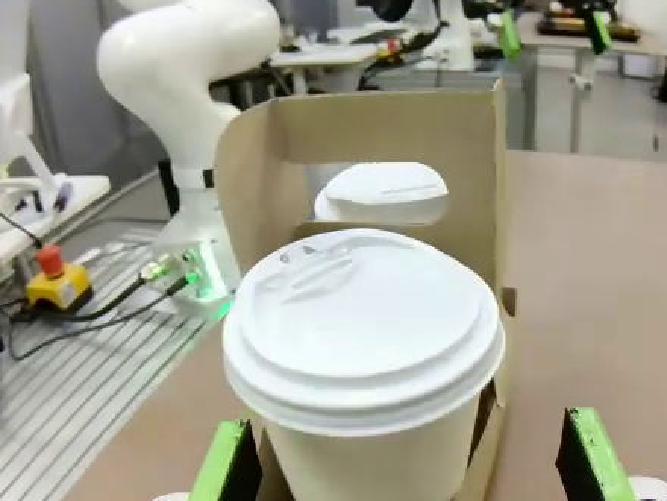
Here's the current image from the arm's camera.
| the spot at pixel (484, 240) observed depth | 7.8 inches. |
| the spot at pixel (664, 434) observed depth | 11.5 inches. |
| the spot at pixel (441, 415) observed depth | 5.7 inches. |
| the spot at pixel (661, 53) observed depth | 60.8 inches. |
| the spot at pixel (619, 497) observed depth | 3.5 inches. |
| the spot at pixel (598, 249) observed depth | 19.7 inches. |
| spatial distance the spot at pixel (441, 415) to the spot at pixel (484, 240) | 3.0 inches. |
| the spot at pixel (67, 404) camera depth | 24.0 inches. |
